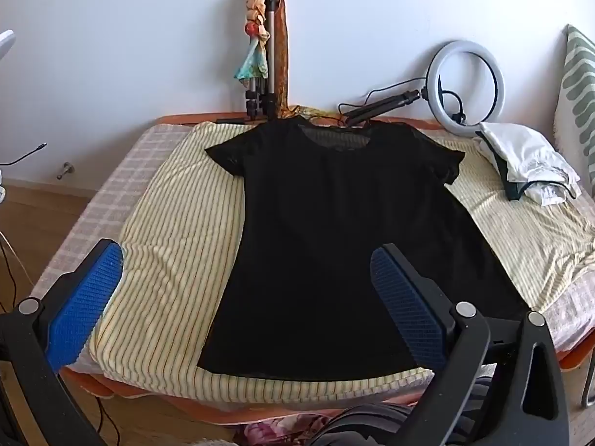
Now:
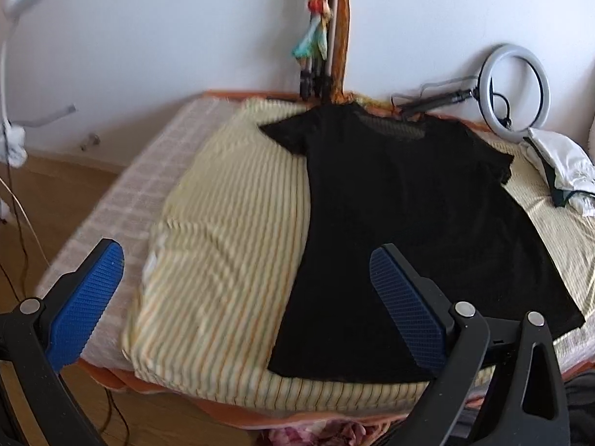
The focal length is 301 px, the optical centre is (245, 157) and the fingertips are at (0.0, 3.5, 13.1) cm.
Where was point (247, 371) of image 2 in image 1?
[184, 368]
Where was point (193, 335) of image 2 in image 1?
[143, 339]
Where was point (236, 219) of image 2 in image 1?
[179, 239]
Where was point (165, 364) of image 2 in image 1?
[123, 363]
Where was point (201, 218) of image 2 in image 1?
[150, 240]
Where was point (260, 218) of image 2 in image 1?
[199, 238]
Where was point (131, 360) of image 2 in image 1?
[98, 362]
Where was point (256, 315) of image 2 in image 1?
[192, 322]
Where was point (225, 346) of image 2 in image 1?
[167, 348]
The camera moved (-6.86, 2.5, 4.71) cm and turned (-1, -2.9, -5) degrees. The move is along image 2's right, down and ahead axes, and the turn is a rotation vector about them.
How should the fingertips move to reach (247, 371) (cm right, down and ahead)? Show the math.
In image 1: (184, 368)
Lens distortion: too large to triangulate
Estimated depth ≈ 20.3 cm
Right of the camera ≈ 0.1 cm
Down from the camera ≈ 17.8 cm
Offset = (right, down, depth) − fingertips = (0.1, 17.8, 20.3) − (0.0, 3.5, 13.1) = (0.1, 14.3, 7.2) cm
Would closing now pinch that exact spot? no
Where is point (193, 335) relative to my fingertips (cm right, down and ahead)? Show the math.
In image 1: (143, 339)
Lens distortion: too large to triangulate
Estimated depth ≈ 23.1 cm
Right of the camera ≈ -4.6 cm
Down from the camera ≈ 15.8 cm
Offset = (right, down, depth) − fingertips = (-4.6, 15.8, 23.1) − (0.0, 3.5, 13.1) = (-4.6, 12.3, 10.0) cm
Would closing now pinch that exact spot? no
